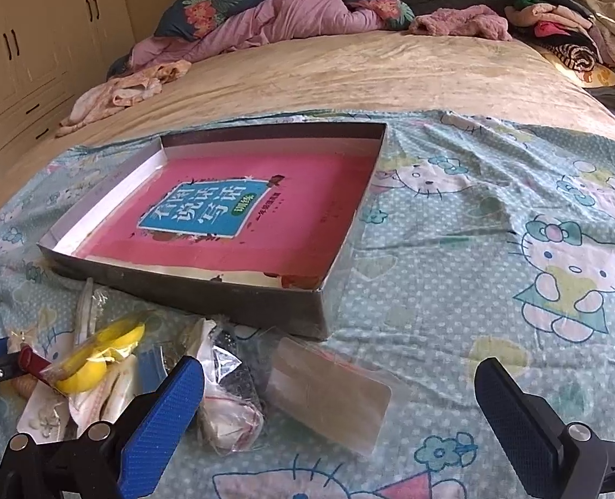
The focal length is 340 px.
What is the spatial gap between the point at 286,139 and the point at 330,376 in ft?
0.898

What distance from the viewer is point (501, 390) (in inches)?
3.15

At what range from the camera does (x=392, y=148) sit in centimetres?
34.1

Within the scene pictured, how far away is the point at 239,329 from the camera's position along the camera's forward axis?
19.8cm

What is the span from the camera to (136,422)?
7.2cm

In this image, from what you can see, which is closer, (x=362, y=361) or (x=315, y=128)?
(x=362, y=361)

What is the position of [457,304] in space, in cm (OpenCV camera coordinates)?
(8.7, 3.2, 17.8)

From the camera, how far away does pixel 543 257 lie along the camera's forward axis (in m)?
0.187

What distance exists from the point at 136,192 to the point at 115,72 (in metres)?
1.303

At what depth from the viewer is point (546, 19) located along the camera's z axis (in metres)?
0.898

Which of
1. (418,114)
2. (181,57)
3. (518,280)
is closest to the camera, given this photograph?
(518,280)

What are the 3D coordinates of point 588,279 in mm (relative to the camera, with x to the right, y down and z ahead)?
(189, 17, 167)

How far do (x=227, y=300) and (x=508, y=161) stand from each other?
0.976 feet

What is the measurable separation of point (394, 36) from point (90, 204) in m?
1.174

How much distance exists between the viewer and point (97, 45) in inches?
74.11

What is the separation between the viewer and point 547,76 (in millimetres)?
584

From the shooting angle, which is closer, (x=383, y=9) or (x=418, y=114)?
(x=418, y=114)
